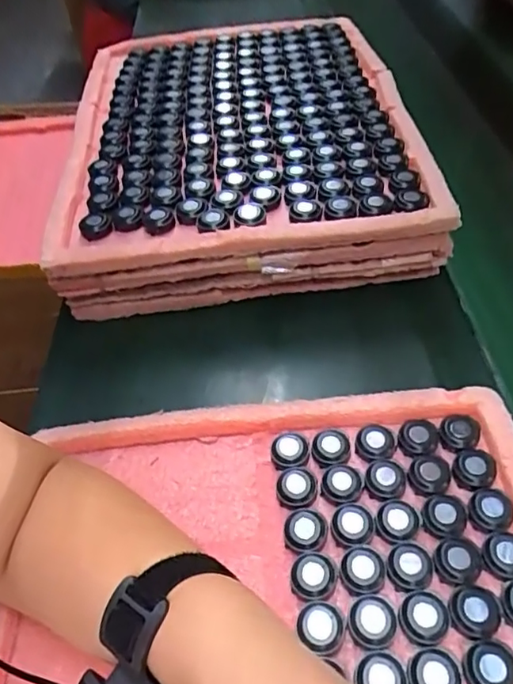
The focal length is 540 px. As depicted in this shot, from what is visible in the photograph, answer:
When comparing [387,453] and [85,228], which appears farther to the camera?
[85,228]

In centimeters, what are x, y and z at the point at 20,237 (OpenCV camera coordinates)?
(-36.5, -16.2, 83.0)

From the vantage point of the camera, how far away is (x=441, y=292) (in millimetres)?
553

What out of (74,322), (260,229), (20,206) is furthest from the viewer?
(20,206)

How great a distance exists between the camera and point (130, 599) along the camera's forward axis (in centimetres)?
23.9

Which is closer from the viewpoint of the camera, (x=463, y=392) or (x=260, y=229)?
(x=463, y=392)

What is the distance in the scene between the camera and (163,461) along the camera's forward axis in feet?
1.383

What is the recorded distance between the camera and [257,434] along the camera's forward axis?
427 mm

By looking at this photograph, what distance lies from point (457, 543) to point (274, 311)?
0.280 meters

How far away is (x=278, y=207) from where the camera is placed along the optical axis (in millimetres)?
504

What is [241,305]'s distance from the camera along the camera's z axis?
549mm

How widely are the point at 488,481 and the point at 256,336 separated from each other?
0.848ft

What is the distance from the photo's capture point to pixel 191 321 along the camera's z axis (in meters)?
0.553

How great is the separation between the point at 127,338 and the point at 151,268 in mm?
101

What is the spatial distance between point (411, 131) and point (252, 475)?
0.392 metres

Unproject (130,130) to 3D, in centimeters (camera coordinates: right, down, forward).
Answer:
(-14.6, -24.6, 62.3)

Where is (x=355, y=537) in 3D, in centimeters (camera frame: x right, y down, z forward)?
(6.6, 13.2, 36.1)

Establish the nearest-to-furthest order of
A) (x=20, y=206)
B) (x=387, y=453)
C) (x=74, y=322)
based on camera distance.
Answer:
(x=387, y=453)
(x=74, y=322)
(x=20, y=206)

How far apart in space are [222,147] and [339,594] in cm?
44.5

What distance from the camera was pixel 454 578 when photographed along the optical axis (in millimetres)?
339

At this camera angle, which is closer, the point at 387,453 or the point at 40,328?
the point at 387,453

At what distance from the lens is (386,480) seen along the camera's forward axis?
0.386m

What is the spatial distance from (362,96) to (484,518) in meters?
0.480
